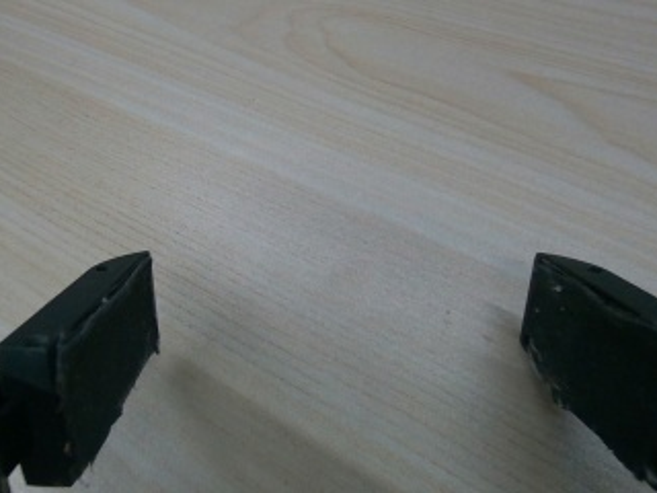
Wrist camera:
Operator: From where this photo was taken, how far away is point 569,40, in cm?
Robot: 15.5 cm
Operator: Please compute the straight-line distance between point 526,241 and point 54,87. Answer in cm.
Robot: 16.5 cm
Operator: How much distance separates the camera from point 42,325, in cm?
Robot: 6.0 cm
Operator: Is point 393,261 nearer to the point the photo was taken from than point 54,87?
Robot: yes
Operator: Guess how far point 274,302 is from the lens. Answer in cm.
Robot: 11.1 cm
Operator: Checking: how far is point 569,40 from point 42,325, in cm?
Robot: 17.3 cm
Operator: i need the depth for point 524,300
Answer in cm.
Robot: 11.0 cm
